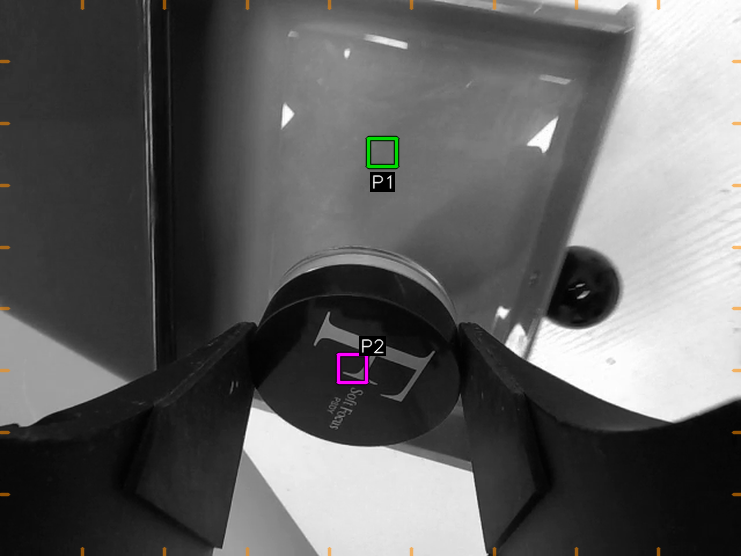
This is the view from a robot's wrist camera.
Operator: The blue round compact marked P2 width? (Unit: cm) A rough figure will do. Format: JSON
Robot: {"value_cm": 6}
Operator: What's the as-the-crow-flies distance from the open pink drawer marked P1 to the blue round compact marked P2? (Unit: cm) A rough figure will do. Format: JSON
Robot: {"value_cm": 16}
